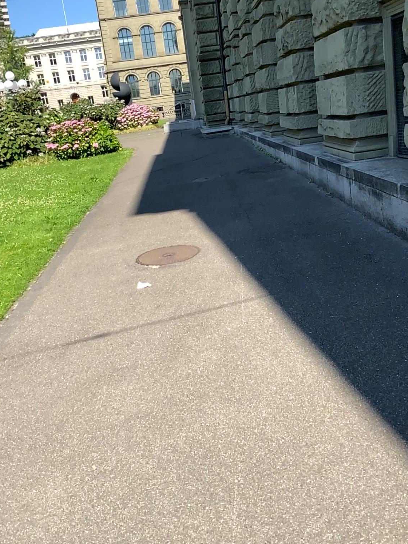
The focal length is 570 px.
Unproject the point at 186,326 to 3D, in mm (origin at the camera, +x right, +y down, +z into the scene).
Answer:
(-116, 373, 3927)

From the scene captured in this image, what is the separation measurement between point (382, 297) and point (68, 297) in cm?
254

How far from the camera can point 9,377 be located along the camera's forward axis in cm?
356

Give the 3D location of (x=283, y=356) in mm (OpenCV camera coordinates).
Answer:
(457, 485, 3306)

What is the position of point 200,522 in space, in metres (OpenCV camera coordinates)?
(-0.01, 0.92, 2.15)

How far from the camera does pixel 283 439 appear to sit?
8.35 feet

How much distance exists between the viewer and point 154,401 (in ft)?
9.96

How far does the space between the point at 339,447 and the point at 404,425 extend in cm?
30

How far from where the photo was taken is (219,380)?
3.15 metres

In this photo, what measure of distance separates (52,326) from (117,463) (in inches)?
75.2

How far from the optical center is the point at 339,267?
4.52 meters

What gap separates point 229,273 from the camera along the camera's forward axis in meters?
4.84

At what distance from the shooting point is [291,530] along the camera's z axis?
204cm

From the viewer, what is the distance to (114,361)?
357 cm

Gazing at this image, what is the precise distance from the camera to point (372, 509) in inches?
81.2

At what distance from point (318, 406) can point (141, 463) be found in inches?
34.0

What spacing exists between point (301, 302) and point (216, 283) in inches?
34.2
